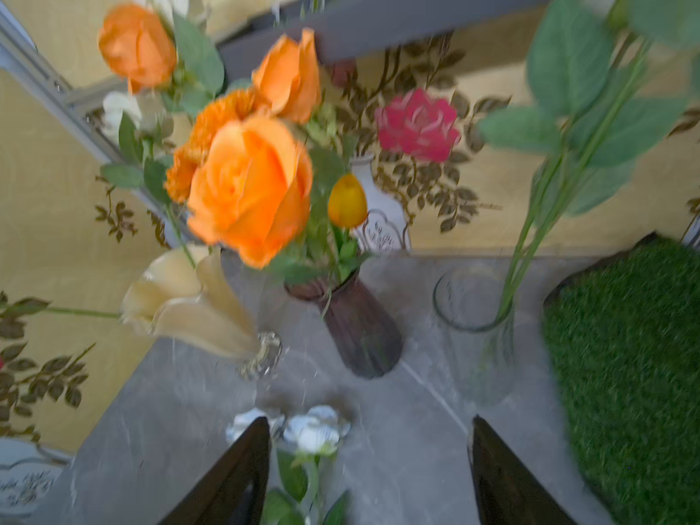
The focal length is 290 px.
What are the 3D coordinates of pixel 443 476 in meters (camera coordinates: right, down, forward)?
(0.115, 0.244, 0.354)

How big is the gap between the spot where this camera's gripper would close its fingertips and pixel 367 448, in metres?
0.363

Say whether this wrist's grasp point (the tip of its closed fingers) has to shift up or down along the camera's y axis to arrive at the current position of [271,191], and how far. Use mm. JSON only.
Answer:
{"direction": "up", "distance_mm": 84}

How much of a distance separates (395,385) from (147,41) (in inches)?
18.64

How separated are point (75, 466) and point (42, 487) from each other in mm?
104

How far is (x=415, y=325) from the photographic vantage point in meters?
0.497

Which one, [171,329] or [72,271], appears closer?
[171,329]

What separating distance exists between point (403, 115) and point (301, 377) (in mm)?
427

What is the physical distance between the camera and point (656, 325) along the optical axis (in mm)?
346

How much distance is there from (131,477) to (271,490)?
0.878ft

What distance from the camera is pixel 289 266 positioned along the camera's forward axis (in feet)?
0.753

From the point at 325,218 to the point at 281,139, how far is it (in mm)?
107

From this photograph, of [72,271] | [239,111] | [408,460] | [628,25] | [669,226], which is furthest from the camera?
[72,271]

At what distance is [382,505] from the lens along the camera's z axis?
35.8cm

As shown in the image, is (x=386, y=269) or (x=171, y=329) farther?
(x=386, y=269)

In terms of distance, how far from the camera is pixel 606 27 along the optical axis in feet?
0.500

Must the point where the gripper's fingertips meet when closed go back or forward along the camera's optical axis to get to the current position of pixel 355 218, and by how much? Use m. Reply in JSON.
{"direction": "forward", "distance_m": 0.158}

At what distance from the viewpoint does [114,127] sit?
42.5 centimetres

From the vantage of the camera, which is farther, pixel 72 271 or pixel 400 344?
pixel 72 271

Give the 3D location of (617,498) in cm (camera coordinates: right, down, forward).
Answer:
(25.8, 21.2, 26.9)

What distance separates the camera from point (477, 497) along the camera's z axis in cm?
6.5

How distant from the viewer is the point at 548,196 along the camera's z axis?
7.87 inches

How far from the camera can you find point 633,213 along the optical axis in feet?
1.393

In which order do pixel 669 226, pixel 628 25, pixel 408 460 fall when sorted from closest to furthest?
pixel 628 25
pixel 408 460
pixel 669 226

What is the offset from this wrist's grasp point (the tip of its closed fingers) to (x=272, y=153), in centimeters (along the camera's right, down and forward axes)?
(-4.3, -10.1, 5.3)

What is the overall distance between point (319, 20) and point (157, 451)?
2.063ft

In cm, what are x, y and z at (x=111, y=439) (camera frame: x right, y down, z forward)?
(-43.7, 30.3, 56.3)
